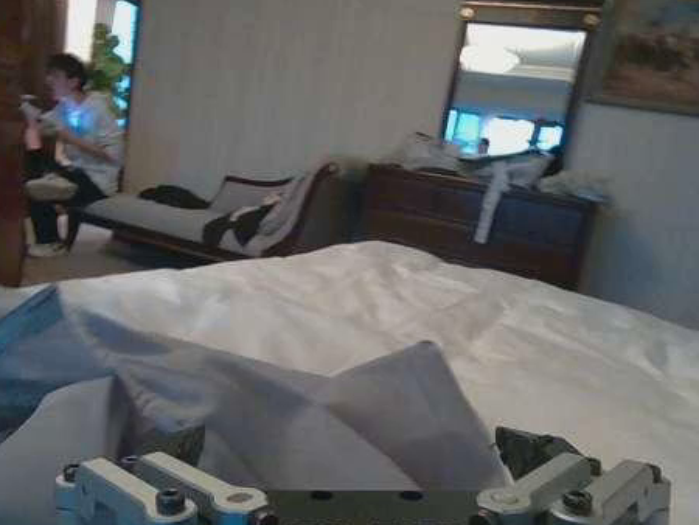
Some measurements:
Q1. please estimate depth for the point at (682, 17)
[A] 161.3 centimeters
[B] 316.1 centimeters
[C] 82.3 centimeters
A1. B

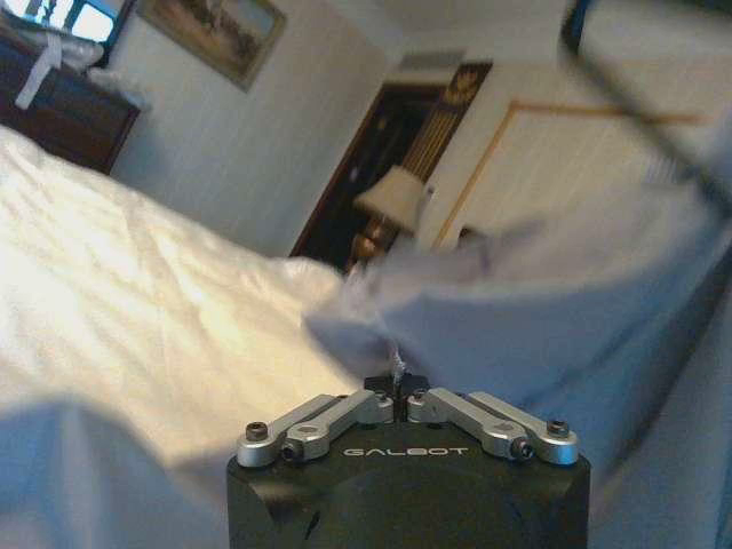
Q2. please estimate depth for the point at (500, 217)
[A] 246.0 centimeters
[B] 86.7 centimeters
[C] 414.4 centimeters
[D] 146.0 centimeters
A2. A

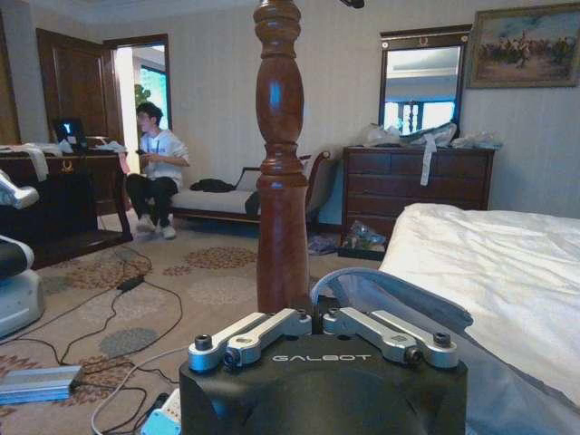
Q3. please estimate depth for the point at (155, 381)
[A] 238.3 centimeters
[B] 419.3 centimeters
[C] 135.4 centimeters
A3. C

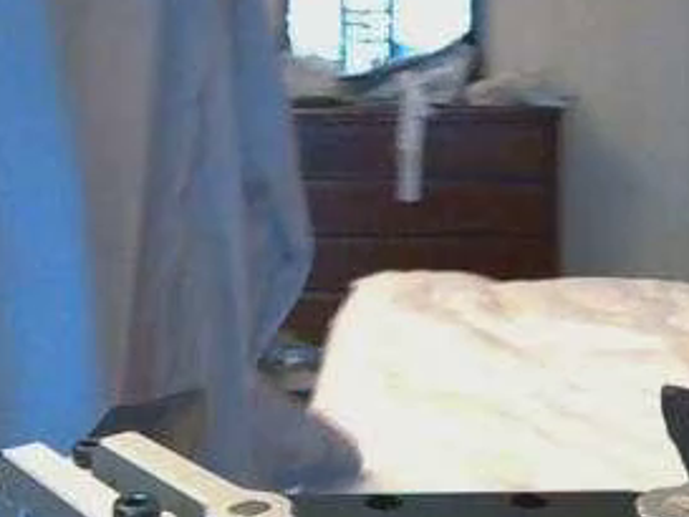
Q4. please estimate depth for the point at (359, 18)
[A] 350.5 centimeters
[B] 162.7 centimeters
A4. A

